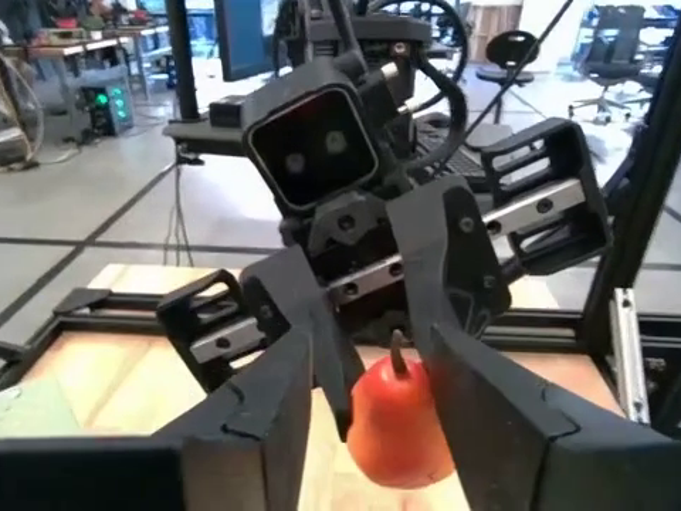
what depth is point x=485, y=433 at
Answer in m. Round it.
0.08 metres
Which sits in front relative to the camera, point x=142, y=420 or point x=161, y=206?
Point x=142, y=420
Check whether the distance from the camera to point x=410, y=408 is below 0.2 metres. Yes or no?
Yes
